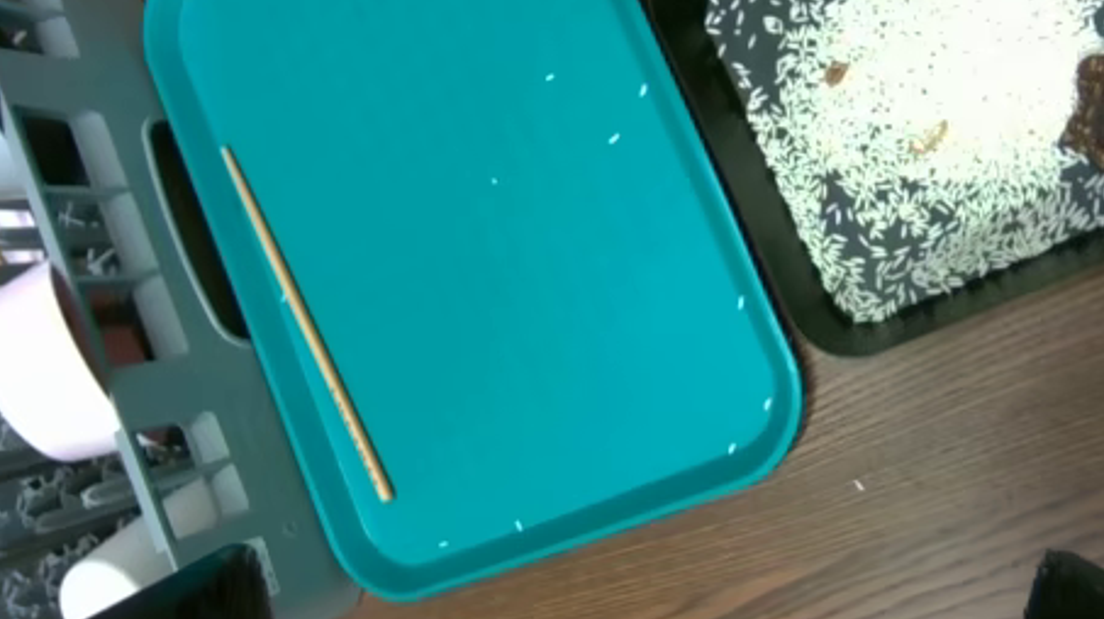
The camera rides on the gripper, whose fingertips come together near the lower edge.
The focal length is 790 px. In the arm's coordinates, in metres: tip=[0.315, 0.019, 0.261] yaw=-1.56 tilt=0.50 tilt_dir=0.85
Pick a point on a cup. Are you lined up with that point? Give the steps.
Cup: pixel (123, 569)
Going straight down, the gripper lands at: (883, 325)
Error right in the picture ≈ -0.361 m
Error up in the picture ≈ -0.134 m
Picture right, in the arm's axes = (cos(yaw), sin(yaw)) = (cos(-1.56), sin(-1.56)) = (0.011, -1.000)
Picture up, in the arm's axes = (-sin(yaw), cos(yaw)) = (1.000, 0.011)
Move = error right × picture right + error up × picture up = -0.361 × (0.011, -1.000) + (-0.134) × (1.000, 0.011) = (-0.138, 0.360) m
Target = tip + move = (0.315, 0.019) + (-0.138, 0.360) = (0.177, 0.379) m
Distance to move = √((-0.138)² + 0.360²) = 0.386 m
Lined up (within 0.02 m)? 0.386 ≥ 0.02, so no
